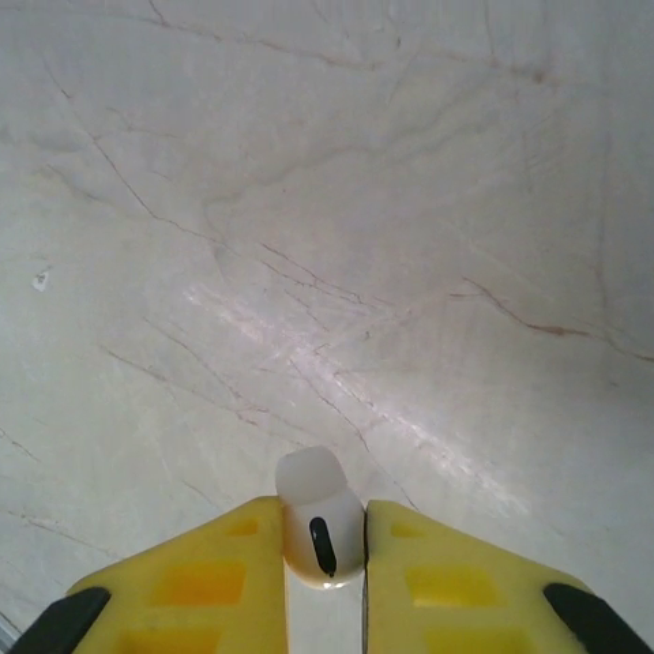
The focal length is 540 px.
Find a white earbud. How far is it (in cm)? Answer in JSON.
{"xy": [324, 517], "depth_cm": 8.4}
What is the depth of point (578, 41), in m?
0.106
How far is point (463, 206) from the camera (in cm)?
12.1
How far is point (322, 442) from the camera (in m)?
0.151
